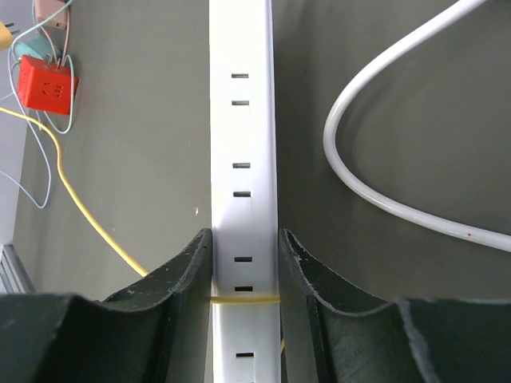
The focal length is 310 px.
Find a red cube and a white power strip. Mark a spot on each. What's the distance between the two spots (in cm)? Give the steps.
Red cube: pixel (43, 89), depth ≈ 43.3 cm
White power strip: pixel (243, 171), depth ≈ 13.9 cm
Difference across the image ≈ 32.2 cm
Depth difference = 43.3 - 13.9 = 29.4 cm
Straight-line distance = √(difference across the image² + depth difference²) = √(32.2² + 29.4²) = 43.6 cm
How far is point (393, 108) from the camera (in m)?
0.162
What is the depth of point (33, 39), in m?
0.495
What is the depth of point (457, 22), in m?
0.143
